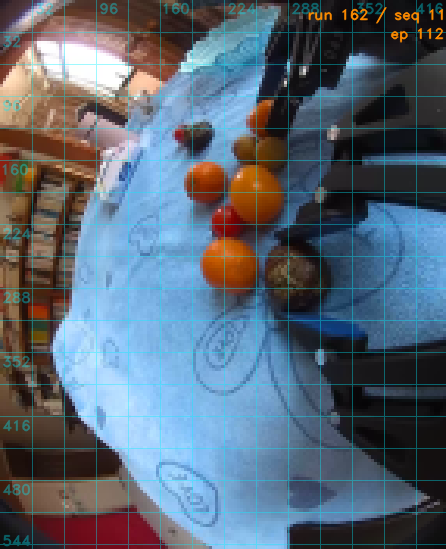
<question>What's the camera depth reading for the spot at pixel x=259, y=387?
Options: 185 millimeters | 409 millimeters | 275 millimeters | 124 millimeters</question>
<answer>124 millimeters</answer>
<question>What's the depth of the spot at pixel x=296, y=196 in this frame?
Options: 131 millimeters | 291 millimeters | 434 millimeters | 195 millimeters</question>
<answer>131 millimeters</answer>
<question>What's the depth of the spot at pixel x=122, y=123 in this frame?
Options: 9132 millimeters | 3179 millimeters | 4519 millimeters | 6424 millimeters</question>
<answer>3179 millimeters</answer>
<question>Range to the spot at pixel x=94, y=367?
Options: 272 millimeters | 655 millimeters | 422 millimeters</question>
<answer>272 millimeters</answer>
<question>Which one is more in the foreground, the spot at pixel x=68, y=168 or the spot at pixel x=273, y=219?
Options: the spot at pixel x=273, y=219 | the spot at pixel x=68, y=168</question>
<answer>the spot at pixel x=273, y=219</answer>
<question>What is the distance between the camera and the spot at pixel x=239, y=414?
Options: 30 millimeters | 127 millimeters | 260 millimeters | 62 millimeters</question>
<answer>127 millimeters</answer>
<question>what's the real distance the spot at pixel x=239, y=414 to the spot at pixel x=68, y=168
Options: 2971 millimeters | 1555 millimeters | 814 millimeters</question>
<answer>1555 millimeters</answer>
